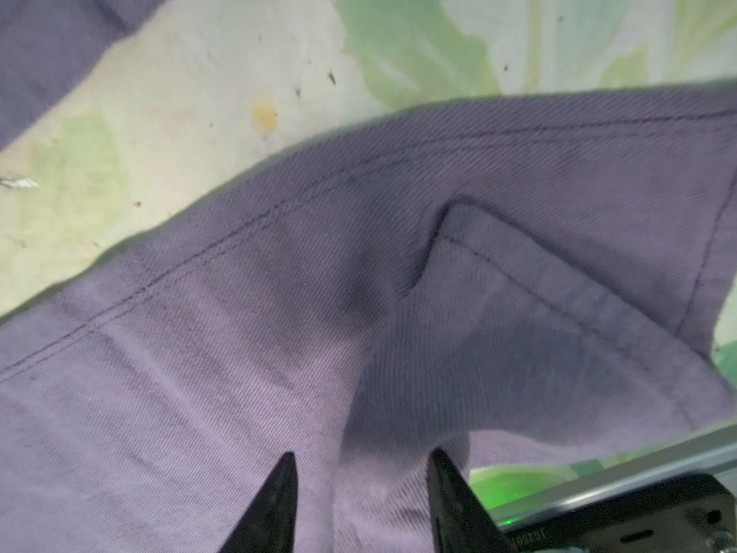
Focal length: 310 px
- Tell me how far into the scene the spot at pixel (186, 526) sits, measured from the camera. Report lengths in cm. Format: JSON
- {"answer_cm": 14.5}
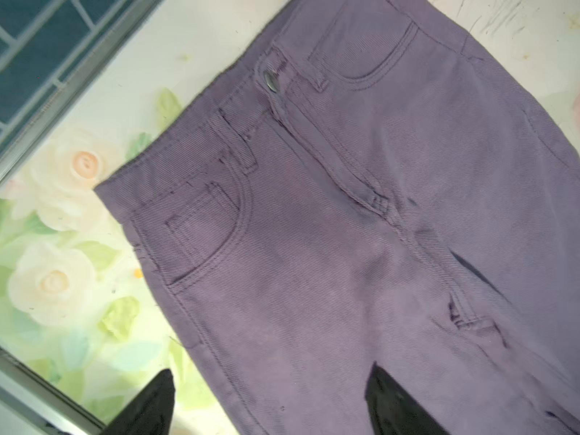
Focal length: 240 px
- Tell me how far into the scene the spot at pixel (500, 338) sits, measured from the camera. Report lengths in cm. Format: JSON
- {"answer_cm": 25.4}
